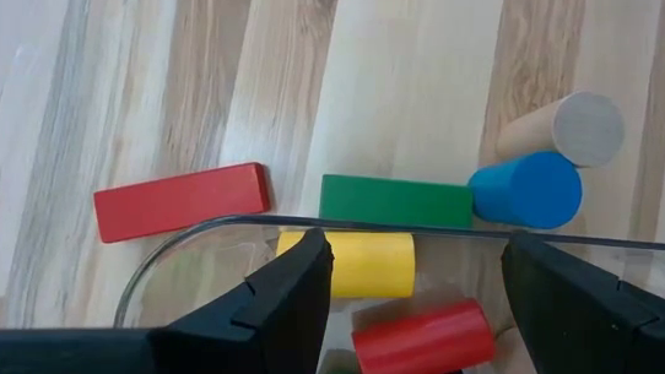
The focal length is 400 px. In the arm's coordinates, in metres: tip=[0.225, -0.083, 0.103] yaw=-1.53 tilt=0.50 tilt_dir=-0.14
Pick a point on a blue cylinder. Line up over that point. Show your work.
Blue cylinder: at (526, 189)
Going straight down, the gripper lands at: (387, 245)
Offset right in the image ≈ 0.049 m
Offset up in the image ≈ 0.021 m
Image right, in the arm's axes = (cos(yaw), sin(yaw)) = (cos(-1.53), sin(-1.53)) = (0.041, -0.999)
Image up, in the arm's axes = (-sin(yaw), cos(yaw)) = (0.999, 0.041)
Move = offset right × image right + offset up × image up = 0.049 × (0.041, -0.999) + 0.021 × (0.999, 0.041) = (0.023, -0.048) m
Target = tip + move = (0.225, -0.083) + (0.023, -0.048) = (0.248, -0.131) m
Distance to move = √(0.023² + (-0.048)²) = 0.053 m
Already lined up (within 0.02 m)? 0.053 ≥ 0.02, so no
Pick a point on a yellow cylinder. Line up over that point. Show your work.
Yellow cylinder: at (373, 267)
Going straight down, the gripper lands at: (387, 245)
Offset right in the image ≈ -0.006 m
Offset up in the image ≈ -0.010 m
Image right, in the arm's axes = (cos(yaw), sin(yaw)) = (cos(-1.53), sin(-1.53)) = (0.041, -0.999)
Image up, in the arm's axes = (-sin(yaw), cos(yaw)) = (0.999, 0.041)
Move = offset right × image right + offset up × image up = -0.006 × (0.041, -0.999) + (-0.010) × (0.999, 0.041) = (-0.010, 0.006) m
Target = tip + move = (0.225, -0.083) + (-0.010, 0.006) = (0.215, -0.077) m
Distance to move = √((-0.010)² + 0.006²) = 0.012 m
Already lined up (within 0.02 m)? 0.012 < 0.02, so yes
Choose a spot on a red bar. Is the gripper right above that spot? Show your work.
Red bar: at (152, 207)
Going straight down, the gripper lands at: (387, 245)
Offset right in the image ≈ -0.106 m
Offset up in the image ≈ 0.016 m
Image right, in the arm's axes = (cos(yaw), sin(yaw)) = (cos(-1.53), sin(-1.53)) = (0.041, -0.999)
Image up, in the arm's axes = (-sin(yaw), cos(yaw)) = (0.999, 0.041)
Move = offset right × image right + offset up × image up = -0.106 × (0.041, -0.999) + 0.016 × (0.999, 0.041) = (0.012, 0.107) m
Target = tip + move = (0.225, -0.083) + (0.012, 0.107) = (0.237, 0.024) m
Distance to move = √(0.012² + 0.107²) = 0.108 m
Lined up (within 0.02 m)? 0.108 ≥ 0.02, so no
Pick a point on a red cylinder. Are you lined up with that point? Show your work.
Red cylinder: at (422, 347)
Going straight down, the gripper lands at: (387, 245)
Offset right in the image ≈ 0.016 m
Offset up in the image ≈ -0.045 m
Image right, in the arm's axes = (cos(yaw), sin(yaw)) = (cos(-1.53), sin(-1.53)) = (0.041, -0.999)
Image up, in the arm's axes = (-sin(yaw), cos(yaw)) = (0.999, 0.041)
Move = offset right × image right + offset up × image up = 0.016 × (0.041, -0.999) + (-0.045) × (0.999, 0.041) = (-0.044, -0.018) m
Target = tip + move = (0.225, -0.083) + (-0.044, -0.018) = (0.181, -0.101) m
Distance to move = √((-0.044)² + (-0.018)²) = 0.048 m
Lined up (within 0.02 m)? 0.048 ≥ 0.02, so no
